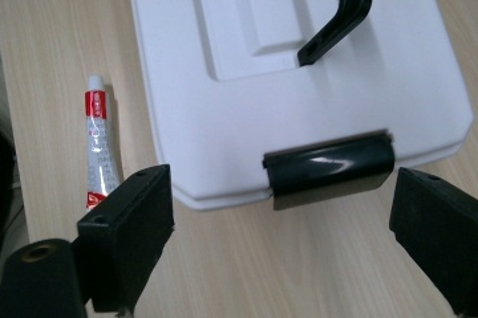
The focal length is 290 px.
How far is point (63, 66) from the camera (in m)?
0.306
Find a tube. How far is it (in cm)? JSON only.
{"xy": [100, 147], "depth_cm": 27.8}
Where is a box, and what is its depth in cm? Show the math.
Position in the image: (291, 86)
Opposite edges: (150, 108), (455, 60)
Size in the image = sqrt((455 - 150)^2 + (108 - 60)^2) = 309 px
True size ≈ 17.2 cm
Depth = focal length * true size / size in the image = 290 * 17.2 / 309 = 16.1 cm
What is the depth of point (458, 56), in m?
0.327
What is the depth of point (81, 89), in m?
0.303
